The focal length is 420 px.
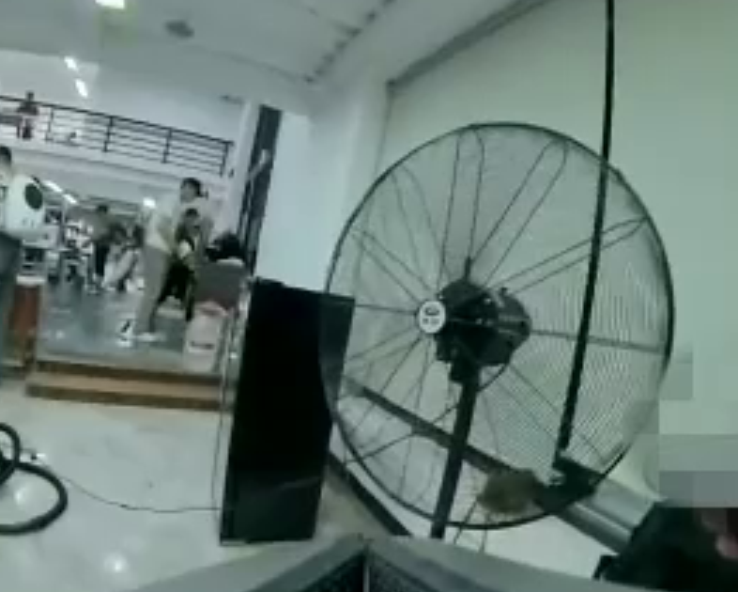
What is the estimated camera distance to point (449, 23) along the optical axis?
2216mm

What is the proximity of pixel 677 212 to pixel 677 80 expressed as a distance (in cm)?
47.2

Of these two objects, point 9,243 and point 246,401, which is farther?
point 9,243

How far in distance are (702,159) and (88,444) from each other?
315.1cm

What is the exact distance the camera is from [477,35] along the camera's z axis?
217.2cm

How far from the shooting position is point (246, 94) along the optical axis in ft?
12.271

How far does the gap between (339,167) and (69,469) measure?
2.666 m

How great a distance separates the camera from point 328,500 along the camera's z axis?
212.5 centimetres

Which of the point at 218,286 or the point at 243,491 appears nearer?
the point at 243,491

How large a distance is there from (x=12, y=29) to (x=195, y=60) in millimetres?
1715

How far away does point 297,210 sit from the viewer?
3985mm

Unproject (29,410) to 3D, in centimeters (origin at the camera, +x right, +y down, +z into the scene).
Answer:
(-229.1, 75.2, 234.5)

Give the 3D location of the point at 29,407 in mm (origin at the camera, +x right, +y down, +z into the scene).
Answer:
(-2310, 738, 2367)

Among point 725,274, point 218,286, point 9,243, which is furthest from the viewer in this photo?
point 218,286

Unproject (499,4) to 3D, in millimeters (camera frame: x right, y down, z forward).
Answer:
(686, -1534, 1947)

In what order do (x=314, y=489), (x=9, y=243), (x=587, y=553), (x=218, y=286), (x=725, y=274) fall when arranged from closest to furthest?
(x=725, y=274) → (x=587, y=553) → (x=314, y=489) → (x=9, y=243) → (x=218, y=286)

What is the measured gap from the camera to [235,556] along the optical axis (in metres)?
1.500

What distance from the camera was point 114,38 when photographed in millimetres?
3099

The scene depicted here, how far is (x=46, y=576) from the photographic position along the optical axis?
1080mm

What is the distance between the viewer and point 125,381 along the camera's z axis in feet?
10.106

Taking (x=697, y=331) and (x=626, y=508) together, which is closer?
(x=697, y=331)

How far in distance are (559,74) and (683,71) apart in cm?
58.9

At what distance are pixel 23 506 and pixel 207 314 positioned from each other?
2378mm
